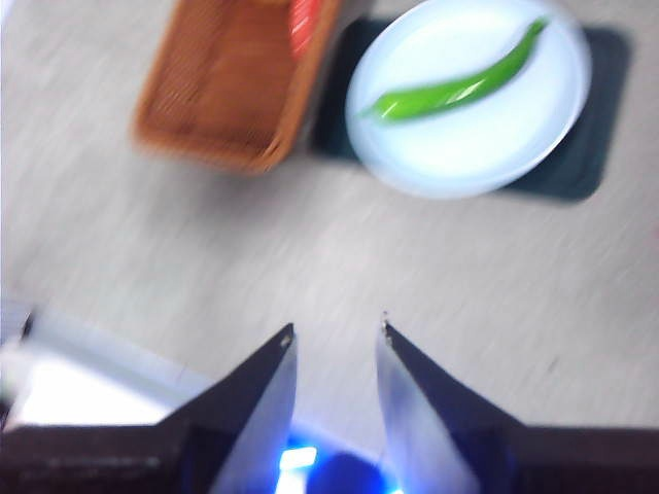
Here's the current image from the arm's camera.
Measured in 3D, the distance from pixel (257, 427) to the plate at (463, 150) is 378 mm.
The range from the camera to the plate at (463, 150) is 421 mm.
Measured from the camera, pixel (459, 467) is 71 mm away.
The pepper at (457, 86) lies at a distance from pixel (388, 317) of about 212 mm.
The distance from the camera to the pepper at (457, 86) is 407 mm.
